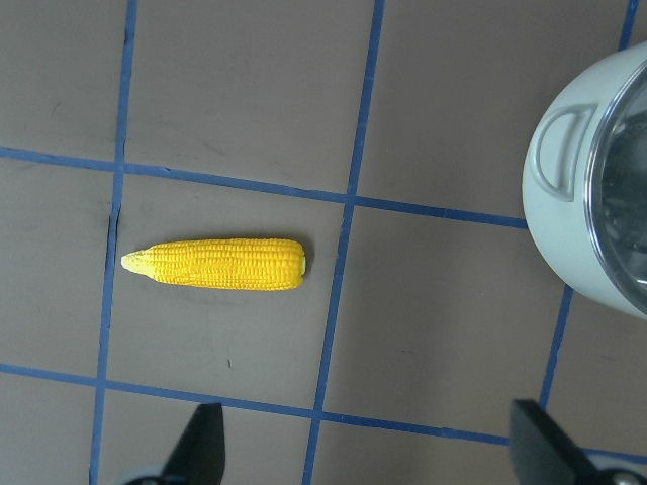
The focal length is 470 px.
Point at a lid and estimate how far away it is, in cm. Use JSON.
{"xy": [614, 194], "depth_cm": 43.6}
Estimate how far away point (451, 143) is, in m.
0.47
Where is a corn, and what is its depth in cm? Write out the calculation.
Location: (264, 265)
Endpoints: (122, 264), (304, 264)
Apparent size = 304 - 122 = 182 px
Real size ≈ 18.3 cm
Distance from the camera = focal length * real size / apparent size = 470 * 18.3 / 182 = 47.3 cm
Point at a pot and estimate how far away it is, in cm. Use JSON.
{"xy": [584, 171], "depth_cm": 34.4}
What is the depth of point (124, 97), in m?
0.47
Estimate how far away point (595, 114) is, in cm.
34.7
